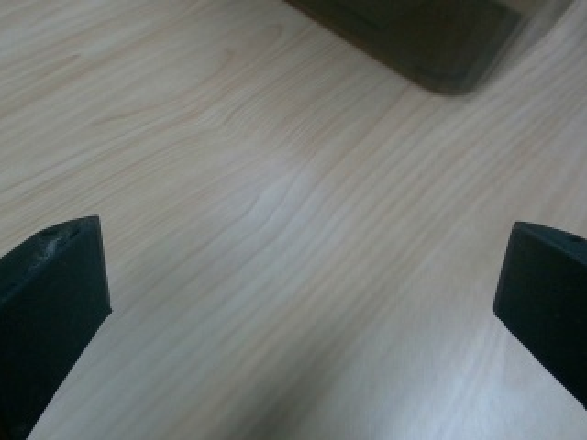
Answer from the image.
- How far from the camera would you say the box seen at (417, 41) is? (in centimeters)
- The camera sees the box seen at (417, 41) at a depth of 26.9 cm.
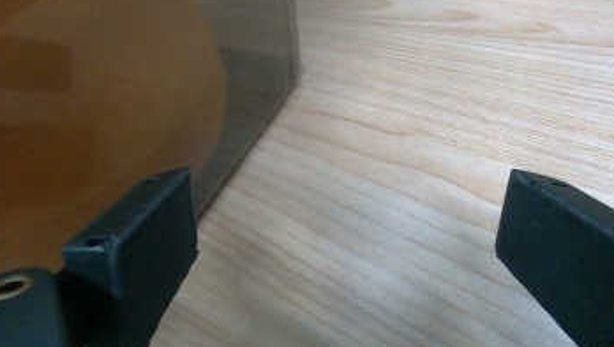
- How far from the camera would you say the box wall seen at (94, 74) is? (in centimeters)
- The camera sees the box wall seen at (94, 74) at a depth of 9.9 cm.
